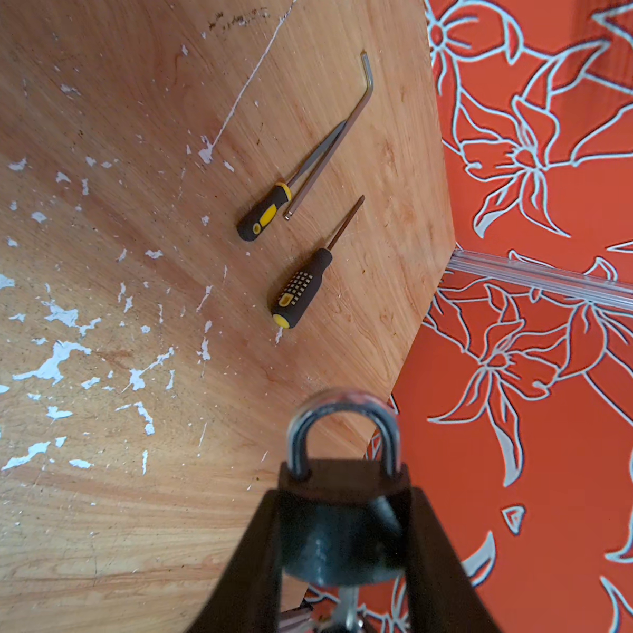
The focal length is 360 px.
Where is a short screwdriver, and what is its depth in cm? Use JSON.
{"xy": [298, 293], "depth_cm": 34.4}
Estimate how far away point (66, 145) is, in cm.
18.9
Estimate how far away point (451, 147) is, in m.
0.631
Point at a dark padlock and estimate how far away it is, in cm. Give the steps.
Location: (344, 499)
Endpoints: (279, 487), (409, 487)
Size in the image = 409 - 279 = 130 px
Physical size ≈ 3.1 cm
Depth = focal length × physical size / size in the image = 360 × 3.1 / 130 = 8.6 cm
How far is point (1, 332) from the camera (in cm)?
18.7
